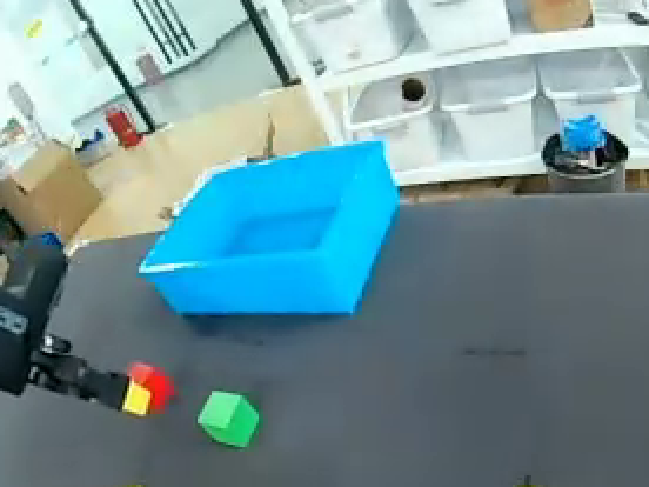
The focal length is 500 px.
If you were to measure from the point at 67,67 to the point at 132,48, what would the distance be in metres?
0.830

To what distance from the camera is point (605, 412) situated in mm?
252

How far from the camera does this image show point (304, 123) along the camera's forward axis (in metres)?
2.788

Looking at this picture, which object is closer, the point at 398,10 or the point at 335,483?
the point at 335,483

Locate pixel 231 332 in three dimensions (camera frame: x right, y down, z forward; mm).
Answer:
(-89, 83, 463)

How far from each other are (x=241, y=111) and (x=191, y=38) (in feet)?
2.815

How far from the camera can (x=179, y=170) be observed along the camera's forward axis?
121.84 inches

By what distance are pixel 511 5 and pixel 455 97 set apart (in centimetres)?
36.3

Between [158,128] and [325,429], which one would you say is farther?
[158,128]

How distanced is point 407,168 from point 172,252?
1303 mm

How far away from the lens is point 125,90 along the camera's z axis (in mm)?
4054

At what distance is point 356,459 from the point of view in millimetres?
303

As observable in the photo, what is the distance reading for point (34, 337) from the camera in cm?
29.9

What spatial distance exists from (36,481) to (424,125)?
1440mm

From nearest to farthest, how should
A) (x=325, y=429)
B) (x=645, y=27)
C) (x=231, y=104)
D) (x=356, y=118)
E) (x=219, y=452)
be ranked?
1. (x=325, y=429)
2. (x=219, y=452)
3. (x=645, y=27)
4. (x=356, y=118)
5. (x=231, y=104)

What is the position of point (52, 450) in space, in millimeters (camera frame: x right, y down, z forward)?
(-294, 207, 440)

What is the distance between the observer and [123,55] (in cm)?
389.9

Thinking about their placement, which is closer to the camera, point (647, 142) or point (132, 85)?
point (647, 142)

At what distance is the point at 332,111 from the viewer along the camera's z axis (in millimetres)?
1659

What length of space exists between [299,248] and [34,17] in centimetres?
480.3

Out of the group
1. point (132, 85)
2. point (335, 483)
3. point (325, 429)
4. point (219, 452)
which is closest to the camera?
point (335, 483)

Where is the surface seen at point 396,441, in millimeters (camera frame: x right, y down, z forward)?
(46, 127, 302)

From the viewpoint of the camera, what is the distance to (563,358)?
0.295 metres
